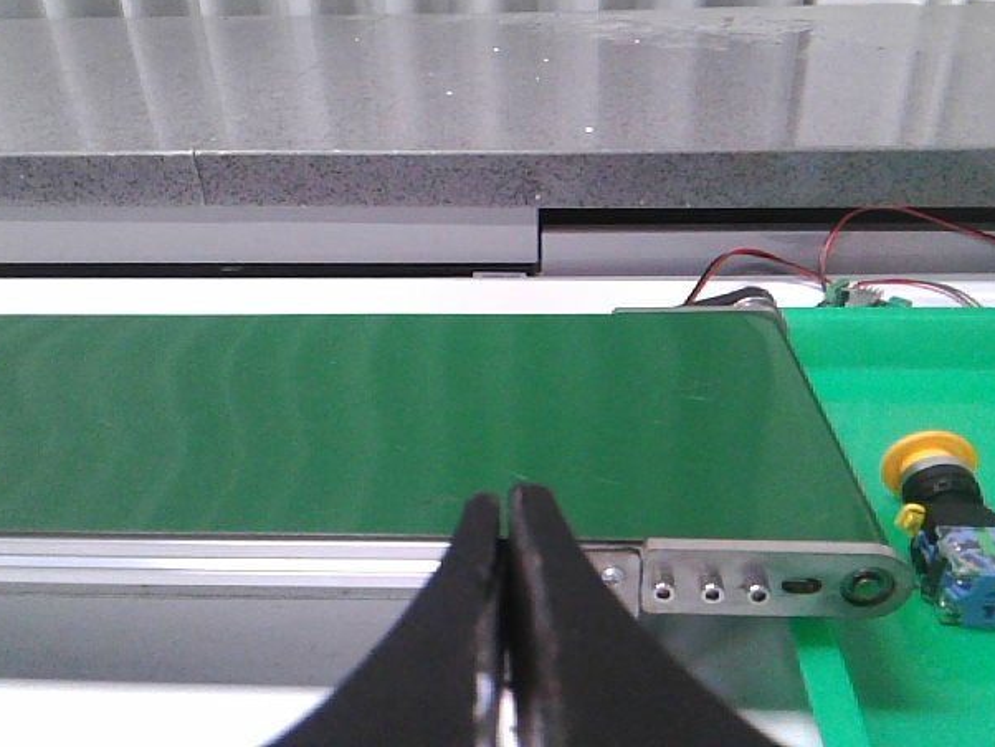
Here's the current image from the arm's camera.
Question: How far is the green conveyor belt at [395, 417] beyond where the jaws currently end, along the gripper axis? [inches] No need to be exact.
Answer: About 7 inches.

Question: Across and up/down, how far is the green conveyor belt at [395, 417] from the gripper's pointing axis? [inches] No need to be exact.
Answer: Left by 2 inches / down by 3 inches.

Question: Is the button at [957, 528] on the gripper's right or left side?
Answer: Right.

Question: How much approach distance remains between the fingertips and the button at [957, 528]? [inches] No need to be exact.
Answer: About 7 inches.

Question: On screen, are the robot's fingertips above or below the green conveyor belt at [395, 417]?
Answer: Below.

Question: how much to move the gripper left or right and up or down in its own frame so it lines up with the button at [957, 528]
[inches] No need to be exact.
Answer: Right by 7 inches / down by 4 inches.

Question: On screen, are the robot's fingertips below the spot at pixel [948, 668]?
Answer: No.

